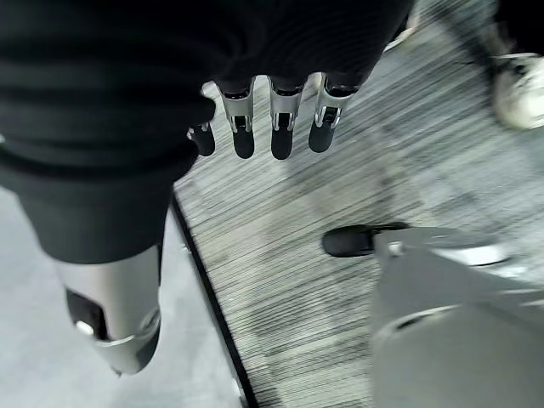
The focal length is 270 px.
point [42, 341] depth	32.3 centimetres
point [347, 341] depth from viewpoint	62.2 centimetres
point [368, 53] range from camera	7.9 centimetres
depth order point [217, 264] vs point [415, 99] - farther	Point [217, 264]
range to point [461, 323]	16.1 centimetres
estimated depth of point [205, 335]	59.0 centimetres
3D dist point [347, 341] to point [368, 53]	66.2 centimetres
